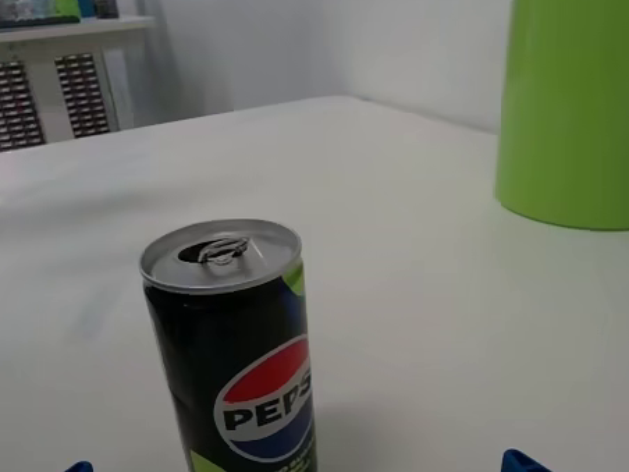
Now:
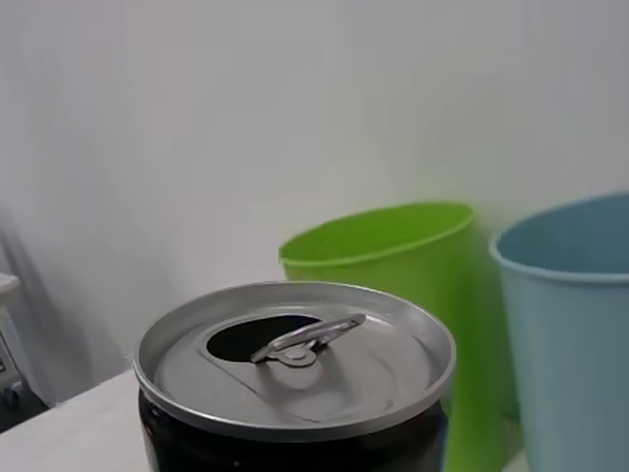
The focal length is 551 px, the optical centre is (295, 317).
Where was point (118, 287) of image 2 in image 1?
[256, 41]
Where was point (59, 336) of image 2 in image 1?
[174, 106]
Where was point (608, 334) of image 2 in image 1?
out of view
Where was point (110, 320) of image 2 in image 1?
[236, 84]
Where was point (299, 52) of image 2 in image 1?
out of view
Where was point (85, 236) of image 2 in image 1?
out of view
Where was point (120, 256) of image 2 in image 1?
[268, 1]
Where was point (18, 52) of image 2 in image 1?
out of view
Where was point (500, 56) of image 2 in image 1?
out of view
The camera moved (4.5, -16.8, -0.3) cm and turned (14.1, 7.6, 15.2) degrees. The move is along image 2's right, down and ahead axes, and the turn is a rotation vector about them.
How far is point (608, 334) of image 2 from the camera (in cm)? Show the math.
Match in image 1: out of view, so can't triangulate
Estimated depth ≈ 25.4 cm
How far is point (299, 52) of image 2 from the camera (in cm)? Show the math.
Match in image 1: out of view, so can't triangulate
Estimated depth ≈ 55.1 cm
